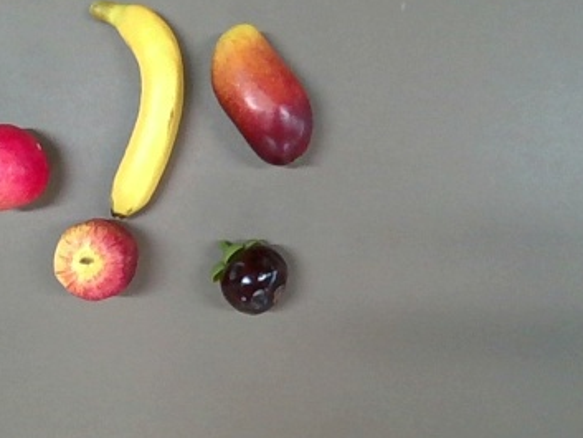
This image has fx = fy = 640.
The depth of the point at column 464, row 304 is 59 cm.
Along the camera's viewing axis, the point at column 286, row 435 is 60 cm out.
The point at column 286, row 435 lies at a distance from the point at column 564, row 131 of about 37 cm.
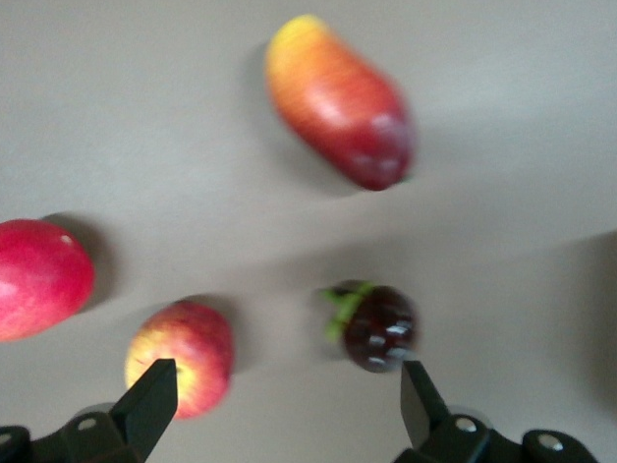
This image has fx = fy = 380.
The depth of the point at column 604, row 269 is 32 cm.
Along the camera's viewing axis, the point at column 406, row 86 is 28 cm out.
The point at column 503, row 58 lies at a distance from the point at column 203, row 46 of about 22 cm.
